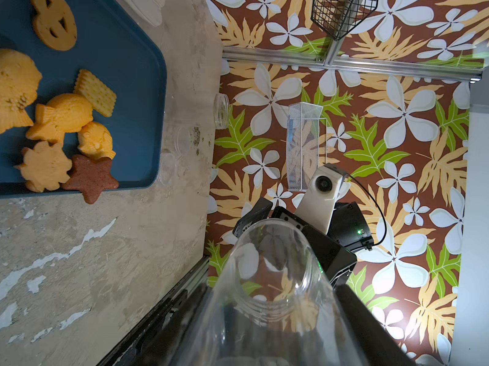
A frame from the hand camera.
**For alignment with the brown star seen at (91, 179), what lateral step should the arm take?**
The off-center distance of the brown star seen at (91, 179) from the gripper centerline is 20.3cm left.

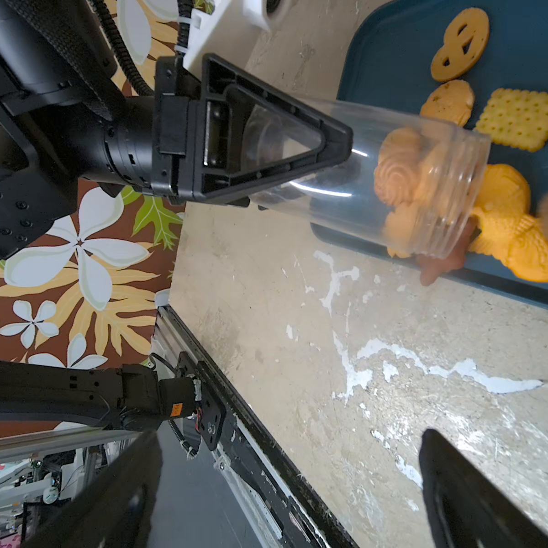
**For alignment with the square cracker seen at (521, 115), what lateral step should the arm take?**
The off-center distance of the square cracker seen at (521, 115) from the gripper centerline is 15.3cm right.

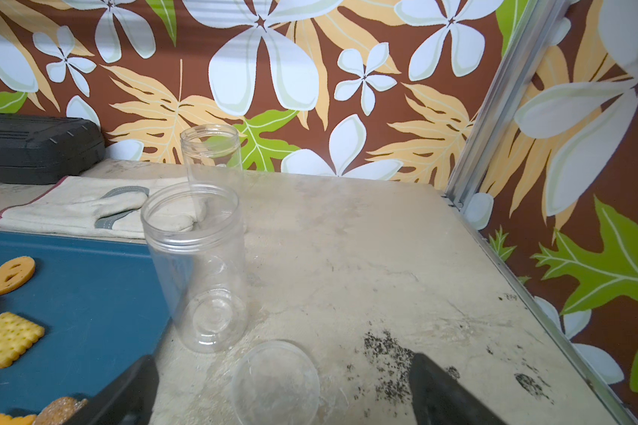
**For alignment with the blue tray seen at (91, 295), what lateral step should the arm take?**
The off-center distance of the blue tray seen at (91, 295) from the gripper centerline is 18.7cm left.

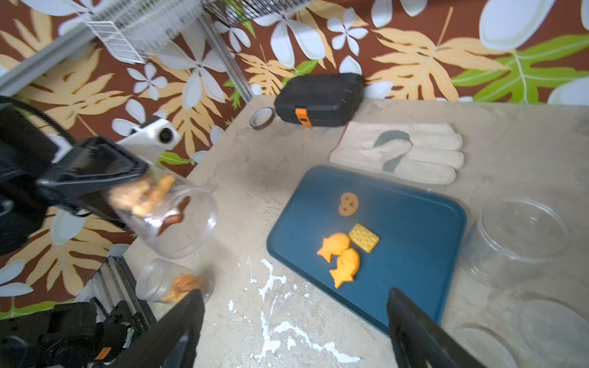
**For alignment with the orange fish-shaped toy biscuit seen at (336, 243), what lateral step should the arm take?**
The off-center distance of the orange fish-shaped toy biscuit seen at (336, 243) from the gripper centerline is 7.4cm right.

